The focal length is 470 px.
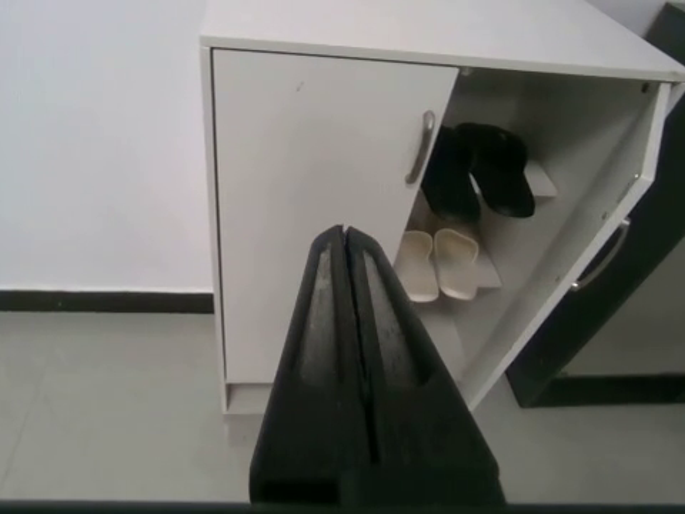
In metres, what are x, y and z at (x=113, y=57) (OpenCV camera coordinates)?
(-0.393, -0.341, 0.772)

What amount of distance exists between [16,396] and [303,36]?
1.05 meters

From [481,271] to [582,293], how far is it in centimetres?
21.9

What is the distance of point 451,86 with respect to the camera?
0.55 m

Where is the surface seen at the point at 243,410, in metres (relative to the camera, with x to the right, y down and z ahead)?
(-0.233, 0.357, 1.072)

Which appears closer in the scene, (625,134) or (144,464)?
(625,134)

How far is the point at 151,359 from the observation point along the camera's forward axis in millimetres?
1142

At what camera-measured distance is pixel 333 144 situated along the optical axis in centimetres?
57.6

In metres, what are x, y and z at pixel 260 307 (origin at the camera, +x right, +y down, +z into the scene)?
(-0.140, 0.085, 0.781)

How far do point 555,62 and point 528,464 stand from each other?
95.3cm

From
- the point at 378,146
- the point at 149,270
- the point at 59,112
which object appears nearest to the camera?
the point at 378,146

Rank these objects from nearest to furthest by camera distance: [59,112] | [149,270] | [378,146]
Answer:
[378,146]
[59,112]
[149,270]

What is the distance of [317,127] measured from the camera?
0.55 meters

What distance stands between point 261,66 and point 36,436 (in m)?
0.97

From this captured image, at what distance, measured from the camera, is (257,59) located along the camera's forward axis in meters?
0.48

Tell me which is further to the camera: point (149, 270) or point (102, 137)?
point (149, 270)

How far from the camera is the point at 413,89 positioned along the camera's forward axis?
54.4 cm

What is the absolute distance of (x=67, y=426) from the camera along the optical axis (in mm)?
1000

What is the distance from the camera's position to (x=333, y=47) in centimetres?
48.7

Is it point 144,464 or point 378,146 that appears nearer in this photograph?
point 378,146

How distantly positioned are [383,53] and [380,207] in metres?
0.22

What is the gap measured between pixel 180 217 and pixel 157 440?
1.657 ft

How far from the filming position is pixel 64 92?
799mm
